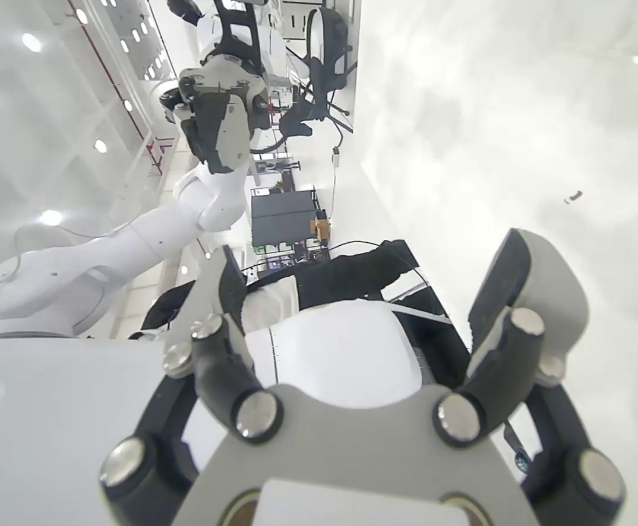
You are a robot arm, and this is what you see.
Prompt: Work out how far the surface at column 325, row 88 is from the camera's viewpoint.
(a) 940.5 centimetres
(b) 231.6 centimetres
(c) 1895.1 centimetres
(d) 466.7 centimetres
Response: (b)

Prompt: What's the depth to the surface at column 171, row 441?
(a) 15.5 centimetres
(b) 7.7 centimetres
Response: (b)

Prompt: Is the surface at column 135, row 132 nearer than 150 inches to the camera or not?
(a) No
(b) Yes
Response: (a)

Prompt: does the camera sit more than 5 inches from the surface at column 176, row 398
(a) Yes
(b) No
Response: (b)

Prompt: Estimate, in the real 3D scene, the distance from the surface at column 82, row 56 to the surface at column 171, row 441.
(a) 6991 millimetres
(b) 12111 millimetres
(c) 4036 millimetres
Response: (a)

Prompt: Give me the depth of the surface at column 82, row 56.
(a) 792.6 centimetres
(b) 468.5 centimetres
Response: (b)

